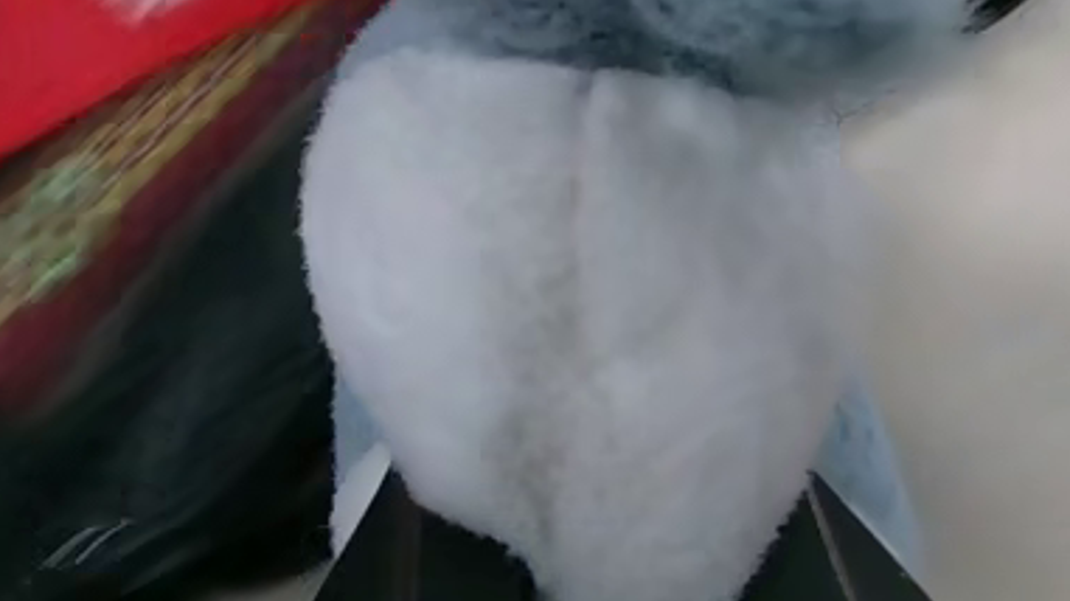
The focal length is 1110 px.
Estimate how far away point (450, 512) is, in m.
0.065
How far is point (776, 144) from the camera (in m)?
0.063
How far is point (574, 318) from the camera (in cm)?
6.0
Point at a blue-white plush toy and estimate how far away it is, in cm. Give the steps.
Location: (582, 254)
Edges: (303, 215), (848, 338)
Apparent size = √((848 − 303)² + (338 − 215)²) = 559 px
True size ≈ 3.3 cm
Distance = focal length × true size / apparent size = 1110 × 3.3 / 559 = 6.6 cm
